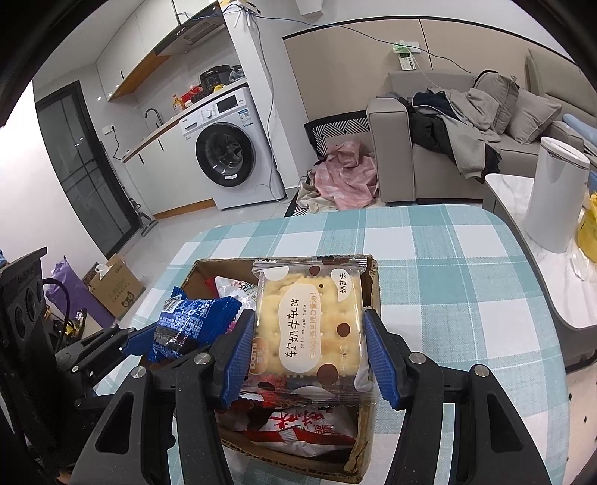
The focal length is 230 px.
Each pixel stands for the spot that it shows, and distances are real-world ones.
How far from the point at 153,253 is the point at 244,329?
250.8 centimetres

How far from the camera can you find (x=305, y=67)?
1.678 meters

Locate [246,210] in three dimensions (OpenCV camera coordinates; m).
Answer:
(-0.571, -0.432, 1.984)

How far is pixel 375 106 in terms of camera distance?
1.153m

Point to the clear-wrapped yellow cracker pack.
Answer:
(308, 325)

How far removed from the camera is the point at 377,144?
106.7 cm

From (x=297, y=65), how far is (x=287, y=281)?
2.474 m

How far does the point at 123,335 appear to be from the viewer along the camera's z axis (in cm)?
13.1

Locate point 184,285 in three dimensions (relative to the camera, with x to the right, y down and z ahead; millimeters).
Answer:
(-150, 33, 246)

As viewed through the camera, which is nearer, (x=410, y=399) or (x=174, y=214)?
(x=410, y=399)

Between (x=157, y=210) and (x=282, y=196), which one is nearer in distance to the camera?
(x=282, y=196)

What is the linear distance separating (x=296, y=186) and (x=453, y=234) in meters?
1.520

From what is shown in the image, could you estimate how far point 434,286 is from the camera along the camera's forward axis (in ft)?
0.948

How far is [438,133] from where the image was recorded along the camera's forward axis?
936 millimetres

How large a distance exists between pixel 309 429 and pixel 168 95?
3353mm

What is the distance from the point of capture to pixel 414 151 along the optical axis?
41.20 inches

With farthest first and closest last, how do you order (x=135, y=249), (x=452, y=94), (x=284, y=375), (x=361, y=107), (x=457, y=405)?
(x=135, y=249) → (x=361, y=107) → (x=452, y=94) → (x=284, y=375) → (x=457, y=405)

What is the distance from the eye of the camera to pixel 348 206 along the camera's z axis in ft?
4.226
